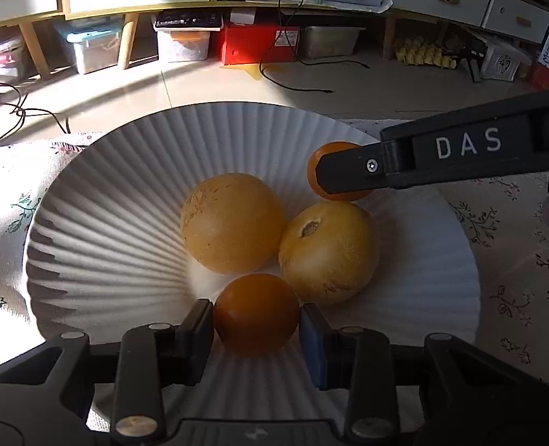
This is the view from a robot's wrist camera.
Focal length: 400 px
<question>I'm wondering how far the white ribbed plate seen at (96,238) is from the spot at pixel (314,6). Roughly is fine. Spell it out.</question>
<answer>forty inches</answer>
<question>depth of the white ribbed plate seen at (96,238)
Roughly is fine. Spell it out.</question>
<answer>seven inches</answer>
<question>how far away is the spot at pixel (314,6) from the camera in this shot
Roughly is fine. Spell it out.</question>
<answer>thirty-eight inches</answer>
